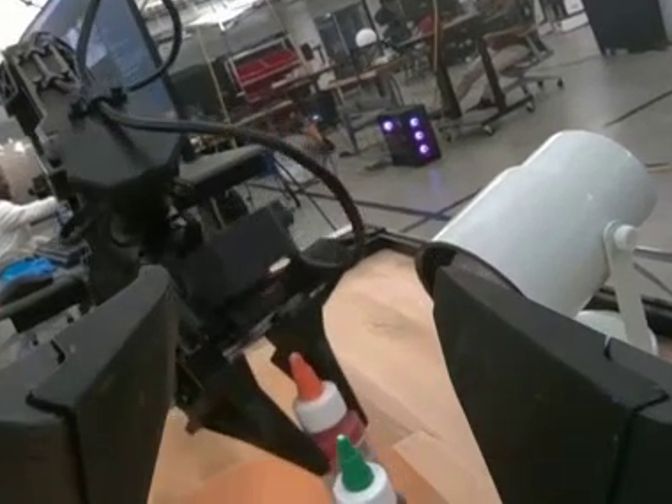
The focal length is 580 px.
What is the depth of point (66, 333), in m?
0.076
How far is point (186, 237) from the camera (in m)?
0.333
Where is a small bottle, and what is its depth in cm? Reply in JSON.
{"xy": [328, 421], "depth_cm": 30.7}
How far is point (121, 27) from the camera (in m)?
1.202
